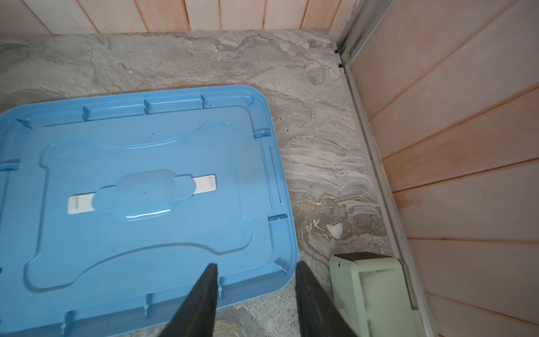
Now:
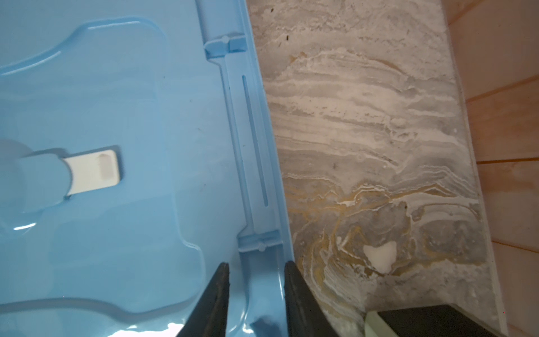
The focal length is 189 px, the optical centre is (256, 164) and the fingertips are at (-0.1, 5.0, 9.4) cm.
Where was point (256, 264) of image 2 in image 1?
[276, 230]
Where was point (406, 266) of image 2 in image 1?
[348, 235]
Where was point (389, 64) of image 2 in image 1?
[332, 142]
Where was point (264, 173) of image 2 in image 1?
[280, 188]
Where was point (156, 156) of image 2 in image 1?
[232, 178]
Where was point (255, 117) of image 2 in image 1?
[275, 163]
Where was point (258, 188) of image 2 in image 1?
[276, 194]
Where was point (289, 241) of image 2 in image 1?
[292, 220]
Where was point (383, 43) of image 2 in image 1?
[329, 133]
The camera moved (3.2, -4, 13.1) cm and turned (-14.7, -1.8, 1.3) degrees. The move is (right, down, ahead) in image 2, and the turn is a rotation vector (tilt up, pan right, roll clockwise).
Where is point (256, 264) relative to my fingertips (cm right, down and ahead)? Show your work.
Match in image 1: (276, 230)
Lens distortion: small
Without the rotation = (276, 230) rotated by (14.7, 1.8, -1.3) degrees = (282, 179)
Shift in y = 179 − 264 = -85 px
Pixels from centre = 179 − 164 = 15 px
Depth = (focal length × move down − pixels from centre × move ahead) / shift = (189 × (-4) − 15 × 13.1) / (-85) = (-756 − 196.5) / (-85) = -952.5 / (-85) = 11.2 cm
Right of the camera ≈ 0.0 cm
Down from the camera ≈ 5.6 cm
From the fingertips = (right, down, depth) − fingertips = (0.0, 5.6, 11.2) − (-0.1, 5.0, 9.4) = (0.1, 0.6, 1.8) cm
If I closed now, would that point be between the fingertips? maybe
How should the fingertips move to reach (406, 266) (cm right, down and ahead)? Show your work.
Match in image 1: (348, 235)
Lens distortion: small
Without the rotation = (348, 235) rotated by (14.7, 1.8, -1.3) degrees = (351, 182)
Shift in y = 182 − 266 = -84 px
Pixels from centre = 182 − 164 = 18 px
Depth = (focal length × move down − pixels from centre × move ahead) / shift = (189 × (-4) − 18 × 13.1) / (-84) = (-756 − 235.8) / (-84) = -991.8 / (-84) = 11.8 cm
Right of the camera ≈ 9.5 cm
Down from the camera ≈ 6.0 cm
From the fingertips = (right, down, depth) − fingertips = (9.5, 6.0, 11.8) − (-0.1, 5.0, 9.4) = (9.6, 1.0, 2.4) cm
If I closed now, would that point be between the fingertips? no
